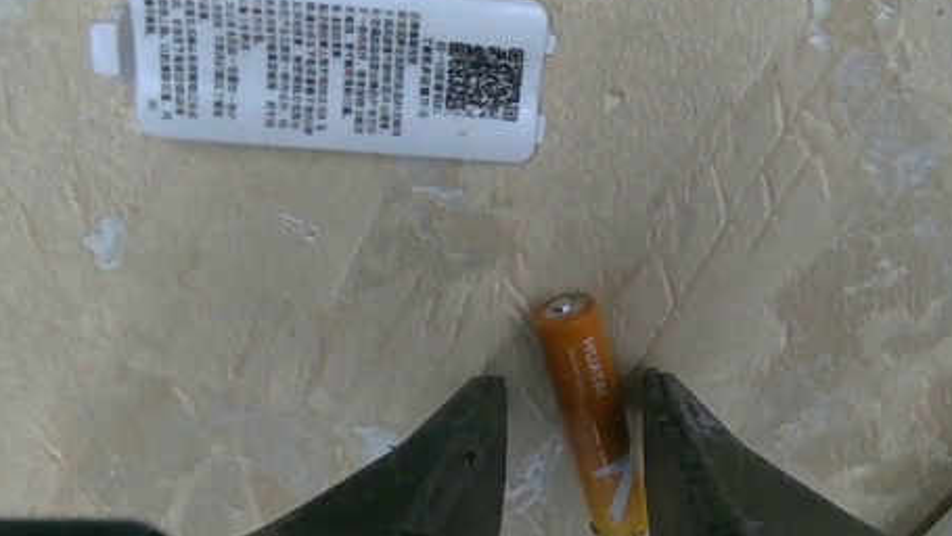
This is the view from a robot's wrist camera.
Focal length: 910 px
The white battery cover near x=335, y=63 — how far ahead of the fingertips along the approach axis? Measure in millimeters. Answer: 21 millimeters
